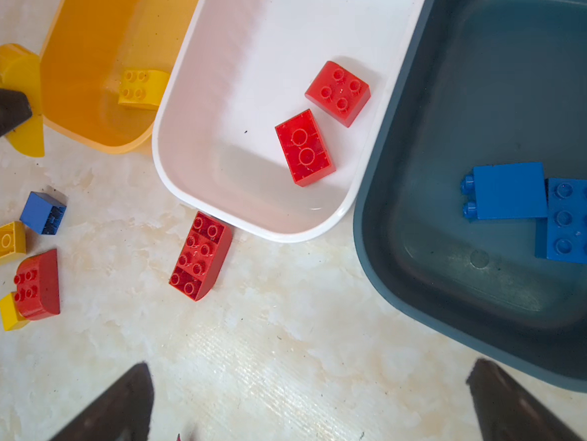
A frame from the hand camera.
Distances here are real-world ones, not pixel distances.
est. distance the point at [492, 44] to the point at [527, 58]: 26mm
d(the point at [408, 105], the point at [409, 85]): 18mm
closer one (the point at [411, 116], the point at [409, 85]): the point at [409, 85]
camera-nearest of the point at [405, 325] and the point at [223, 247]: the point at [405, 325]
